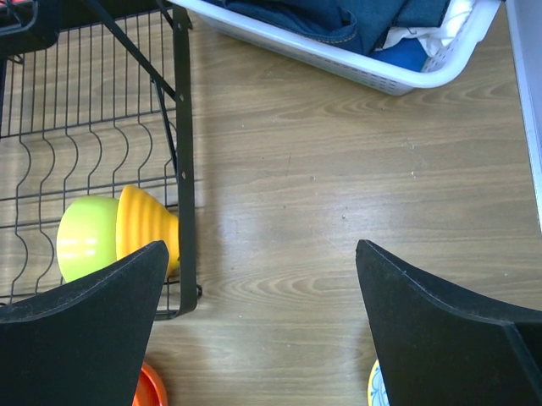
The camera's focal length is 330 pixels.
what's the real distance point (70, 16) to point (454, 364)
[mm] No need to be exact.
Answer: Somewhere around 604 mm.
Give an estimate of the distance between point (159, 185) and point (212, 290). [mm] No need to be exact.
Answer: Somewhere around 152 mm.
Point (26, 123) nearer to the lens than point (212, 290)?
Answer: nope
Compute the depth of point (159, 185) in camera coordinates. [mm] No need to be exact.
Answer: Around 434 mm.
Compare the depth of point (97, 90) and point (454, 364). Which is farther?
Answer: It would be point (97, 90).
the depth at point (70, 16) in mm? No need to be exact.
Answer: It's roughly 473 mm from the lens.
Tell me the distance from the viewpoint to point (6, 257). [mm] No need to be exact.
Answer: Point (6, 257) sits about 451 mm away.
